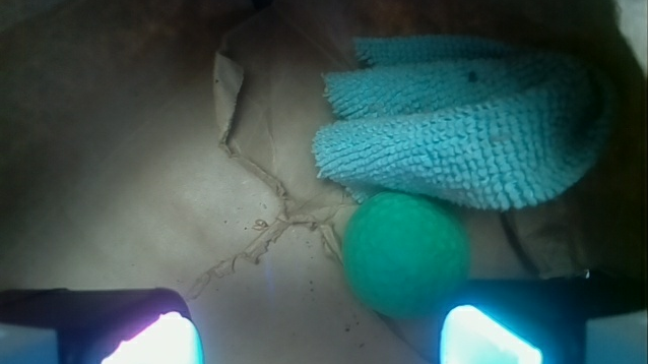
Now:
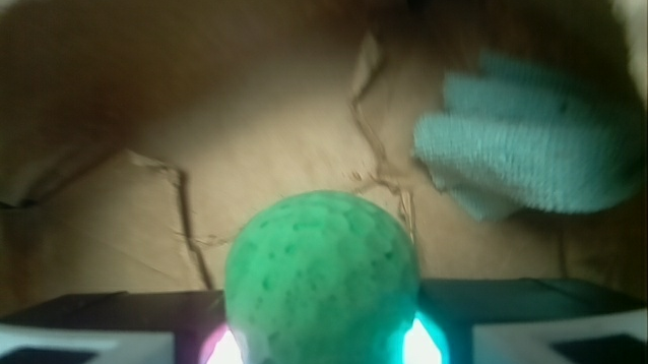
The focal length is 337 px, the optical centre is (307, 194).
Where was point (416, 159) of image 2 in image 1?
[325, 179]
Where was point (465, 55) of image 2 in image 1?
[337, 47]
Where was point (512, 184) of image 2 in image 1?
[450, 188]
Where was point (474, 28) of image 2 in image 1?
[337, 15]
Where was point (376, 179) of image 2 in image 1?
[286, 221]
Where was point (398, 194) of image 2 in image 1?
[317, 229]
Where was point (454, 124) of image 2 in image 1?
[354, 133]
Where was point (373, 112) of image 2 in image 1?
[254, 144]
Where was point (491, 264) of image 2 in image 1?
hidden
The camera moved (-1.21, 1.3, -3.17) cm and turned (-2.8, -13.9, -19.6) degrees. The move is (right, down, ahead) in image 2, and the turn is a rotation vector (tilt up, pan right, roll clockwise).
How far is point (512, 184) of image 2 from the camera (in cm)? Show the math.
Match in image 1: (450, 188)
Lens distortion: small
With the camera's turn undone = (450, 188) rotated by (2.8, 13.9, 19.6) degrees = (553, 240)
Shift in y = 240 - 184 = 56 px
Pixels from centre = 240 - 194 = 46 px
Depth = (focal length × move down - pixels from centre × move ahead) / shift = (337 × 1.3 - 46 × (-3.17)) / 56 = (438.1 - (-145.82)) / 56 = 583.92 / 56 = 10.4 cm
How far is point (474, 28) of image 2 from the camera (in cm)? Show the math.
Match in image 1: (337, 15)
Lens distortion: too large to triangulate
Depth by eye ≈ 14.1 cm
